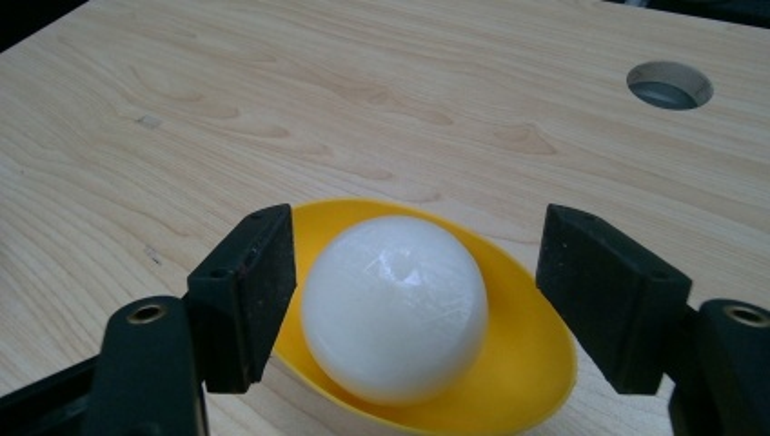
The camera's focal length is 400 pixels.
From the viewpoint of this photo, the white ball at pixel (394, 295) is 5 inches away.
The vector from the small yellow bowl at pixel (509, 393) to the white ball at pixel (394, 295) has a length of 2 inches.
